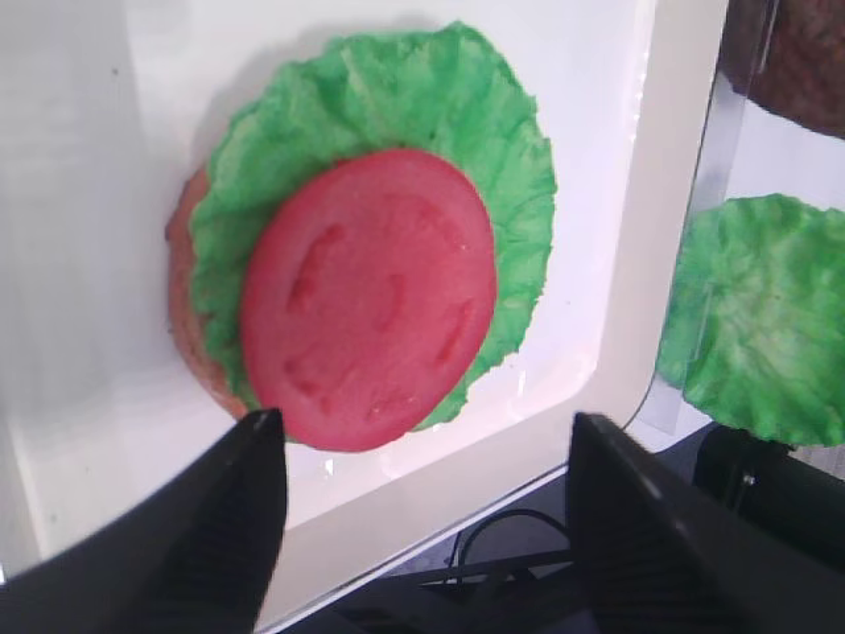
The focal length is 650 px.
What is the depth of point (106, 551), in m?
0.073
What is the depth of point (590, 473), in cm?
10.6
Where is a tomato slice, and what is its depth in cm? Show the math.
Pixel: (367, 300)
Opposite edges: (261, 402), (474, 189)
Size in the image = sqrt((474 - 261)^2 + (402 - 189)^2) = 301 px
Actual size ≈ 7.8 cm
Distance from the camera = focal length * actual size / size in the image = 650 * 7.8 / 301 = 16.8 cm
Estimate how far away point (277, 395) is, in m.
0.159
